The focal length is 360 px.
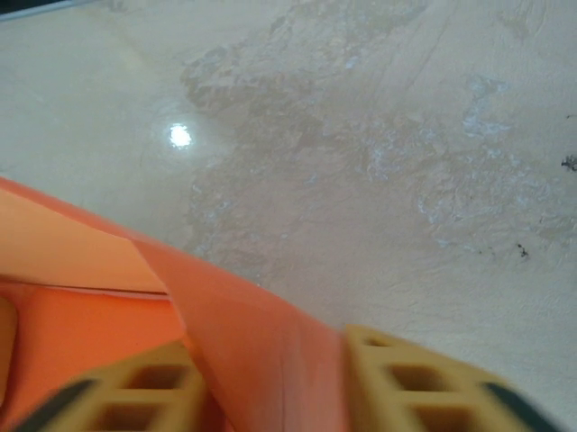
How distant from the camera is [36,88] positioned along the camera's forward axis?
44.0 cm

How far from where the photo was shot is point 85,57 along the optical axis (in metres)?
0.435

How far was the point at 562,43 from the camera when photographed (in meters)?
0.271

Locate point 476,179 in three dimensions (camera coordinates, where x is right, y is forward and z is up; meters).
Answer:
(0.137, 0.254, 0.025)

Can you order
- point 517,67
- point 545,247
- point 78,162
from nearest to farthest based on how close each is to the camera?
1. point 545,247
2. point 517,67
3. point 78,162

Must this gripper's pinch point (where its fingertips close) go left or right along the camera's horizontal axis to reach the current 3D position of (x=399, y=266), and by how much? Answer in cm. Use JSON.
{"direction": "right", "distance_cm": 7.9}

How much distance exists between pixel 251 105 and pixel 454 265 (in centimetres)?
22.3

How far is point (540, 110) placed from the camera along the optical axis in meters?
0.258

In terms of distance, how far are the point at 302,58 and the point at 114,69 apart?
0.749ft

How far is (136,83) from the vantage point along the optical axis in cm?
39.1

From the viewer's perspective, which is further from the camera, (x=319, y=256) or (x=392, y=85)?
(x=392, y=85)

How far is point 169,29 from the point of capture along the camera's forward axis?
0.408 meters

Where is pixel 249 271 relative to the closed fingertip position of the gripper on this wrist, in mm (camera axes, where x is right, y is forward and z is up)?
(-30, 184, -11)

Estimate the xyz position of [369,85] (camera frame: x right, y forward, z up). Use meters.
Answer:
(0.072, 0.306, 0.111)

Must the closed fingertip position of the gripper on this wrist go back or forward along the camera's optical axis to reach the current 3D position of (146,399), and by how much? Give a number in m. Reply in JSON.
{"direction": "back", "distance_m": 0.027}

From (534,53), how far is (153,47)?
375mm

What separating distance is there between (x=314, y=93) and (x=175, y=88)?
0.152 meters

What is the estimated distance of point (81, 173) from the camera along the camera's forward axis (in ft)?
1.203

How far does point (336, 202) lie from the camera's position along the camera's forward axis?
0.277 meters

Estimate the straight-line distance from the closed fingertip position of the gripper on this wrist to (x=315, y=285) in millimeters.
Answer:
168

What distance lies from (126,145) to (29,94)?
0.637ft

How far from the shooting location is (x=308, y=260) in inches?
10.54

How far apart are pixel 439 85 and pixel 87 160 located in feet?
1.141

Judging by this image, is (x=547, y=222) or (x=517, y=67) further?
(x=517, y=67)

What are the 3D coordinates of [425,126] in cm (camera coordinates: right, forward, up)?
(10.9, 27.9, 6.9)

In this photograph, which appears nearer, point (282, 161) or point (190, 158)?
point (282, 161)

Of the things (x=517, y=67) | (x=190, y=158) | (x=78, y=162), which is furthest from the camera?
(x=78, y=162)
